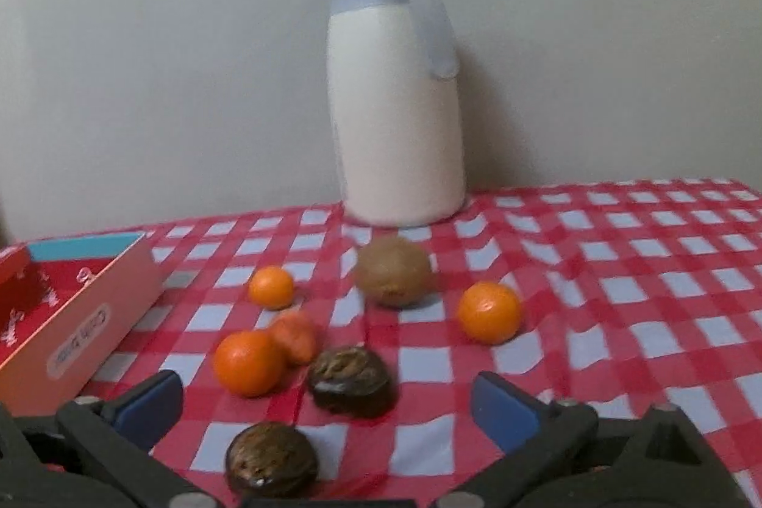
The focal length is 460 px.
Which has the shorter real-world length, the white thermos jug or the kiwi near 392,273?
The kiwi.
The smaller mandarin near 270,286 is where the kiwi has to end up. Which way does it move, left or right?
Left.
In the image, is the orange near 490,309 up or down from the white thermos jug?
Down.
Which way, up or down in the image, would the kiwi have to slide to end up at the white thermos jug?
Up.
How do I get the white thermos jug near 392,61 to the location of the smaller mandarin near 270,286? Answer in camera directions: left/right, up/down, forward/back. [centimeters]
Left by 9.4 cm, down by 18.6 cm, back by 3.7 cm.
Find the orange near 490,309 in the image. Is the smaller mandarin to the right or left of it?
Left.
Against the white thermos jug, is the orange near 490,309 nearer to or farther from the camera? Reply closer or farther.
Closer.
